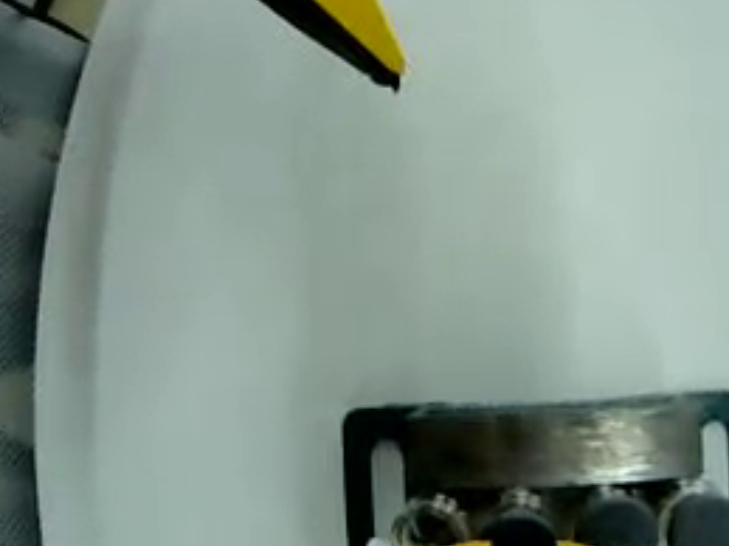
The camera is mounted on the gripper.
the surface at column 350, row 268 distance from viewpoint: 217 millimeters
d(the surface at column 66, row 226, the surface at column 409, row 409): 185 millimeters
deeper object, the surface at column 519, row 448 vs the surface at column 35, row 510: the surface at column 35, row 510
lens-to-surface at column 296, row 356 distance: 215 millimeters
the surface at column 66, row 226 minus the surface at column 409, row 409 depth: 68 millimeters
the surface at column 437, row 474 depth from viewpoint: 146 millimeters
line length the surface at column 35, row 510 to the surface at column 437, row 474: 225 millimeters
